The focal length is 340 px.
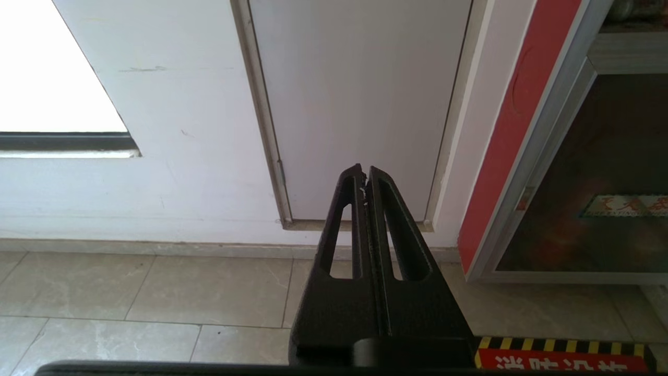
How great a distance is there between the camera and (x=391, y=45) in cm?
82.6

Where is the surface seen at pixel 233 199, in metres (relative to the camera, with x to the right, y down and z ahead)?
(-0.366, 0.035, 1.203)

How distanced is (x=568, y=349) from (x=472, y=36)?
106.3cm

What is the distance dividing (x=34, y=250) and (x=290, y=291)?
1.21m

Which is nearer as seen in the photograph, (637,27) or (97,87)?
(637,27)

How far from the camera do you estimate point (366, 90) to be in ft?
2.99

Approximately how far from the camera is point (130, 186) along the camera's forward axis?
3.915 ft

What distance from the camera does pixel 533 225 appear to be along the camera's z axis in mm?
939

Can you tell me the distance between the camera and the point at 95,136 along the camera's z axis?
1120 mm

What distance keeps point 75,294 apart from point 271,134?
108.7cm

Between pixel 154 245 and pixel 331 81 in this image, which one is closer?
pixel 331 81

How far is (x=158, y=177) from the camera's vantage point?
1149 mm

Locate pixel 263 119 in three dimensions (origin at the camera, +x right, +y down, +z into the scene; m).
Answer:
(-0.213, -0.203, 0.989)

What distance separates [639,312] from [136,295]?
187.2 cm

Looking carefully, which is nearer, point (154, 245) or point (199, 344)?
point (199, 344)

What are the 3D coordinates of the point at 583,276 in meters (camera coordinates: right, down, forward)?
(0.785, 0.280, 1.079)

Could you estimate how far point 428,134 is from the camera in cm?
100.2

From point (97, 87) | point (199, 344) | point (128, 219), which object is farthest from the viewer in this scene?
point (128, 219)

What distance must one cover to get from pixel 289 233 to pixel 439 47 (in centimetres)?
83.4

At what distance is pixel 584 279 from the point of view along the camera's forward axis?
1.09 m

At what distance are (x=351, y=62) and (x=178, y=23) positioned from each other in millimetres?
416

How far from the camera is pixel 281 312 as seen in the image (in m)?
1.26

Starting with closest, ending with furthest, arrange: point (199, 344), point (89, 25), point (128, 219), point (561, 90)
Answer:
point (561, 90), point (89, 25), point (199, 344), point (128, 219)
